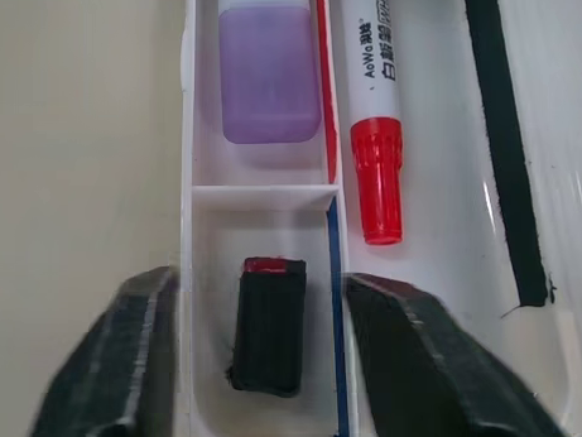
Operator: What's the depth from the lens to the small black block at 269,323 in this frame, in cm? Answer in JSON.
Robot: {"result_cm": 11.5}
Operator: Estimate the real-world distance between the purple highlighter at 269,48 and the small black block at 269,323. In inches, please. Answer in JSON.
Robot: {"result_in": 2.8}
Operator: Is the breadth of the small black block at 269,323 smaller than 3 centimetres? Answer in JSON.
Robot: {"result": true}
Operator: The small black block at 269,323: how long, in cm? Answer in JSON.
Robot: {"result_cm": 3.1}
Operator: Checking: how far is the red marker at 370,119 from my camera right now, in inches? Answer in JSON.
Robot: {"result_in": 5.1}
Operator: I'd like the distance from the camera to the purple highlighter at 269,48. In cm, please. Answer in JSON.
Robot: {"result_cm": 13.0}
